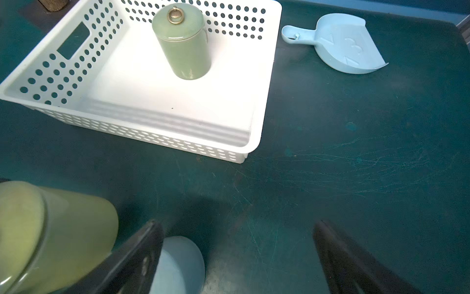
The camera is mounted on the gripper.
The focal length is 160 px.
Prompt: my fingertips and the dustpan near [343, 43]: how far apart?
Options: 41.8 cm | 23.6 cm
Response: 41.8 cm

Prompt: whats the distance to the basket near [95, 76] from the gripper fingers
Options: 59.4 cm | 38.7 cm
Response: 38.7 cm

